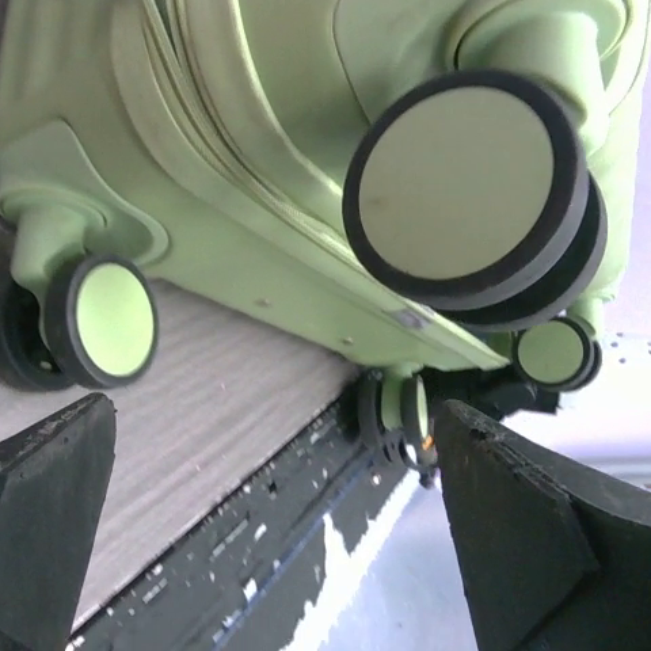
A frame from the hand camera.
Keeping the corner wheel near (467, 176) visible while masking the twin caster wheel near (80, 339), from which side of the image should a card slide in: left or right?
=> left
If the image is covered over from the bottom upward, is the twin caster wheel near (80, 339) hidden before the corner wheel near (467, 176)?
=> yes
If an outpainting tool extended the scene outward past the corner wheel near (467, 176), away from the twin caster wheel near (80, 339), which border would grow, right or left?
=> right
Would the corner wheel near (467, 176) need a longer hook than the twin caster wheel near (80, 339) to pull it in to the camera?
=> no
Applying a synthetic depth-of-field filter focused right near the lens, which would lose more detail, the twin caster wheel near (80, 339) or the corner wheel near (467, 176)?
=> the twin caster wheel
